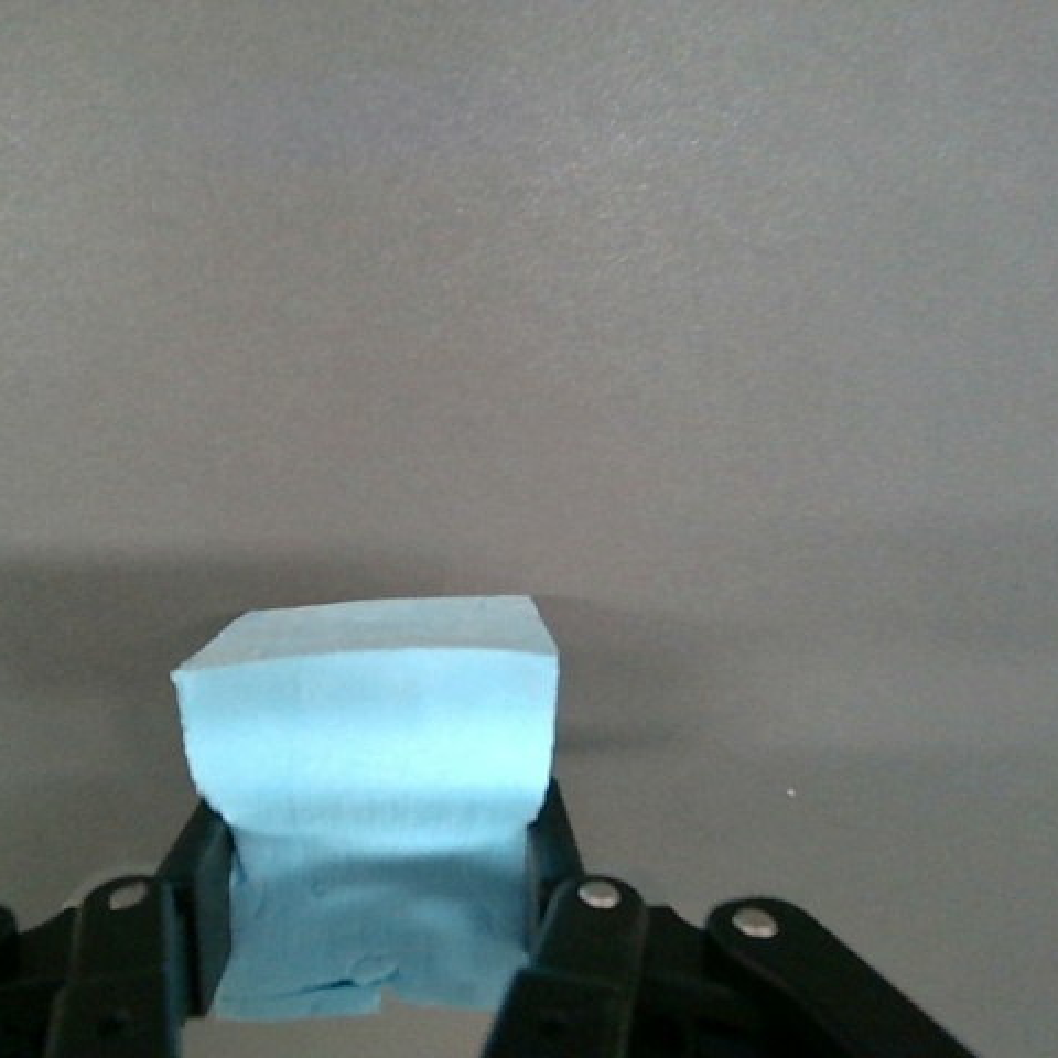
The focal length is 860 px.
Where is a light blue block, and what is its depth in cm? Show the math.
Position in the image: (369, 739)
Edge pixels: (224, 815), (543, 797)
Size in pixels = √((543 − 224)² + (815 − 797)²) = 320 px
Physical size ≈ 5.3 cm
Distance = focal length × physical size ÷ size in pixels = 860 × 5.3 ÷ 320 = 14.2 cm
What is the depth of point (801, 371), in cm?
19.8
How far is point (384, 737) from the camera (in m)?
0.139
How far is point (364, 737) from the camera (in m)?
0.139
